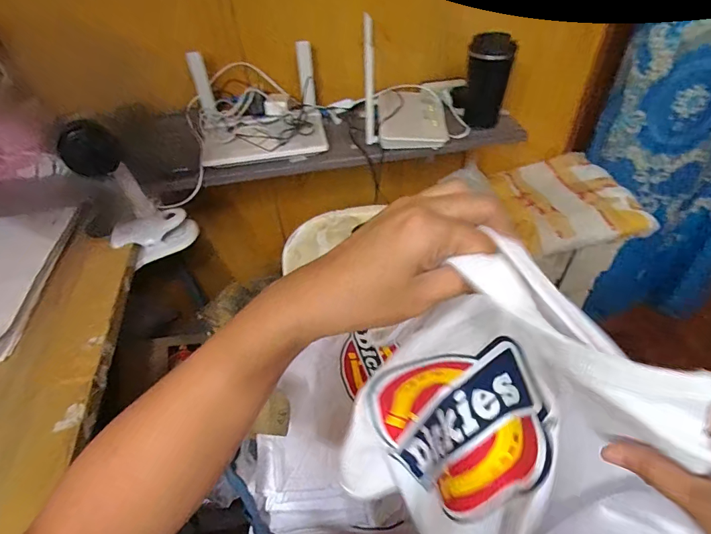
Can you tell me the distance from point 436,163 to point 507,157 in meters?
0.182

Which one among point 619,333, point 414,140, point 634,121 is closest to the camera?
point 414,140

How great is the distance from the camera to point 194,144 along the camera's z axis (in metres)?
0.783

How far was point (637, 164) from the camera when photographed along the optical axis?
3.697ft

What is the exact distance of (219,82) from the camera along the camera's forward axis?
31.40 inches

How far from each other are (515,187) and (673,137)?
18.04 inches

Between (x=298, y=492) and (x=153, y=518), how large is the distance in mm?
522

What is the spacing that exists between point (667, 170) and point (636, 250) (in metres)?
0.440

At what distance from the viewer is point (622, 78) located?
3.230 ft

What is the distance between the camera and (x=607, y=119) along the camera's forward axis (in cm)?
105.4

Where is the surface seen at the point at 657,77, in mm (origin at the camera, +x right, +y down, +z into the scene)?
(731, -458, 982)

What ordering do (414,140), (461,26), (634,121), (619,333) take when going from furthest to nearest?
1. (619,333)
2. (634,121)
3. (461,26)
4. (414,140)

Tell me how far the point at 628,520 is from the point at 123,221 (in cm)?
80.4

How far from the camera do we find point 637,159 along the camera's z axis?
111.8 centimetres

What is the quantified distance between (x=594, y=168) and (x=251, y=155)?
86.6 cm

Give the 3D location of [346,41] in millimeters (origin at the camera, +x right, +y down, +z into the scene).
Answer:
(-20, -500, 898)

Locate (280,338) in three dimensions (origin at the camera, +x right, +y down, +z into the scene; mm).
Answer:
(-36, 35, 197)

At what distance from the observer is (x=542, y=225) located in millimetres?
917

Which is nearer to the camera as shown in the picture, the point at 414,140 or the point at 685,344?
the point at 414,140

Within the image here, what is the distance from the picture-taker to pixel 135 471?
209 millimetres

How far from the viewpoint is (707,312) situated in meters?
1.630

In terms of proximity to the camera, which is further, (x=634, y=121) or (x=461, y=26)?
(x=634, y=121)

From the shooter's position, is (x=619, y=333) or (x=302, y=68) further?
(x=619, y=333)
